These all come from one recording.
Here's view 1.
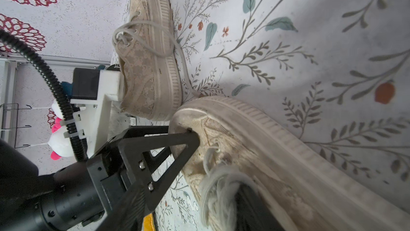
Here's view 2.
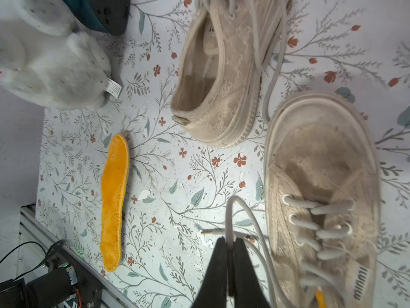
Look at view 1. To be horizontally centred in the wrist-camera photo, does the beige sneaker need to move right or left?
Right.
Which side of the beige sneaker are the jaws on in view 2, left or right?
Left.
